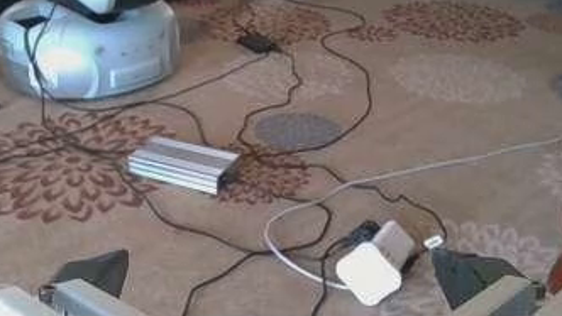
the white plug block at [369, 269] depth value	4 ft
